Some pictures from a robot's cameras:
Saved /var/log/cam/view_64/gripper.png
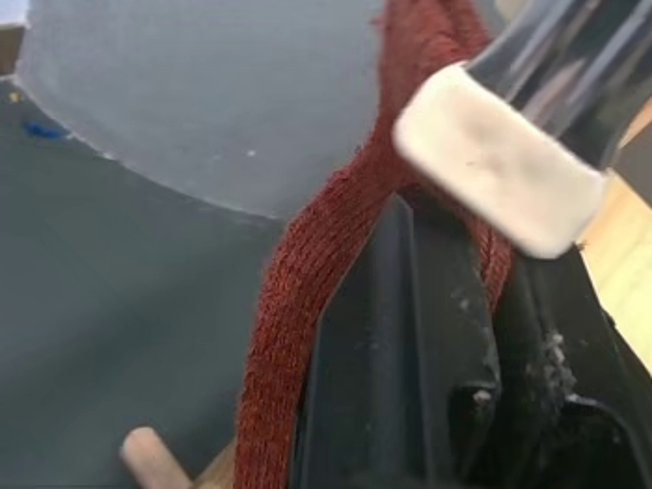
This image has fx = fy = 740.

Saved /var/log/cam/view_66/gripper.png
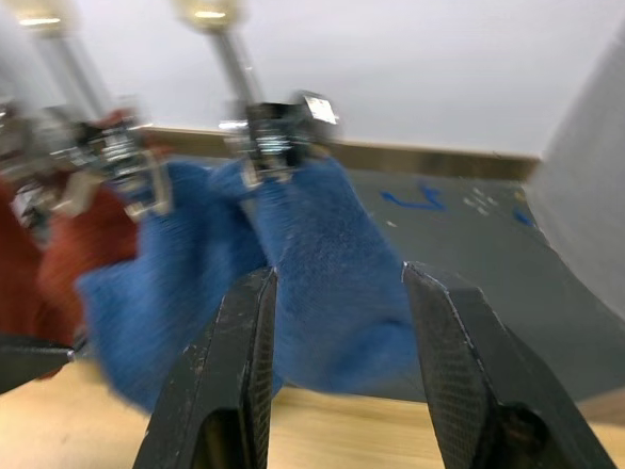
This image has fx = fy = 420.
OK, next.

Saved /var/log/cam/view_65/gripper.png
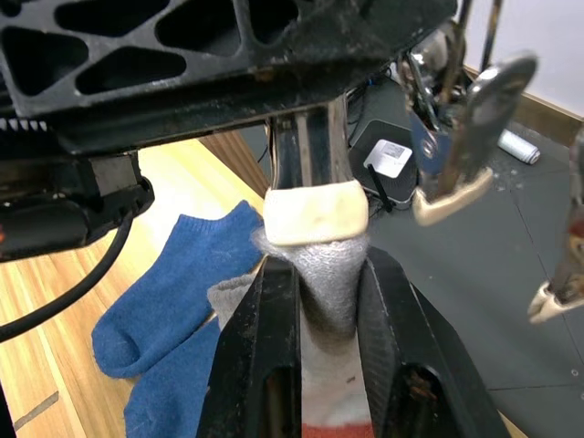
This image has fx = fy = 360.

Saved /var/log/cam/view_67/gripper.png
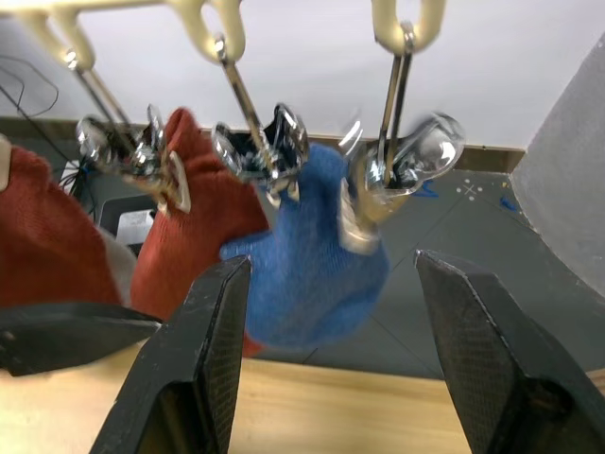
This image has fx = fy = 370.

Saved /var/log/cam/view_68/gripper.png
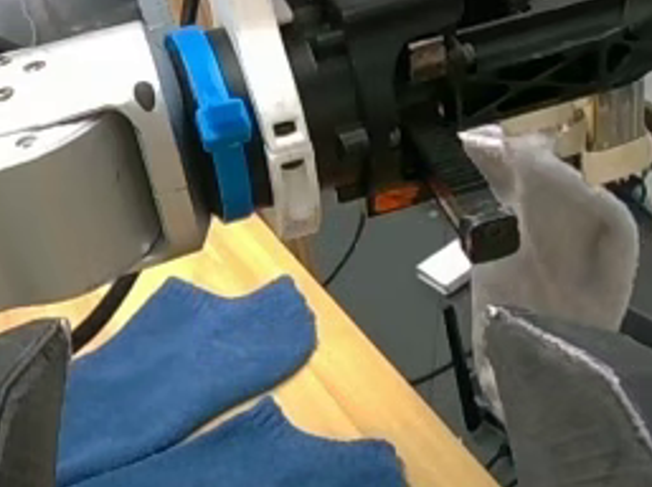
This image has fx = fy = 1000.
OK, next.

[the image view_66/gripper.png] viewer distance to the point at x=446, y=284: 8.1cm
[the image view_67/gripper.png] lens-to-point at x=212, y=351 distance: 6.4cm
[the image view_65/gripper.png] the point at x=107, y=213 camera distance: 9.3cm
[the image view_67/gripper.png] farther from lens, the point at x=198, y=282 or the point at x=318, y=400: the point at x=318, y=400
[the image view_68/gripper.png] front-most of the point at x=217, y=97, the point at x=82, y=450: the point at x=217, y=97
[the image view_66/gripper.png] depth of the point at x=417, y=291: 9.6cm
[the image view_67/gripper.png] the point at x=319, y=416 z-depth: 26.5cm
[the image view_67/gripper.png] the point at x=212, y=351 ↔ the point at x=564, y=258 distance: 106.5cm
